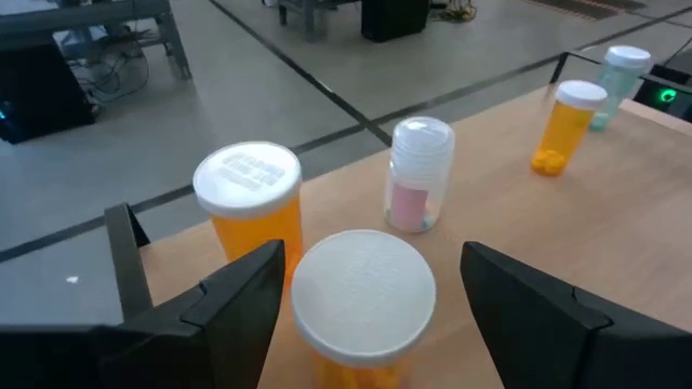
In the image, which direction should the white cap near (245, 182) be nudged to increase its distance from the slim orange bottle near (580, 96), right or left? Left.
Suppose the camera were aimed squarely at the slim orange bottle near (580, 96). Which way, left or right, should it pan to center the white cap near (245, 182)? Left.
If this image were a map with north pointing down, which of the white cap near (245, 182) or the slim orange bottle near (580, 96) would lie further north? The white cap.
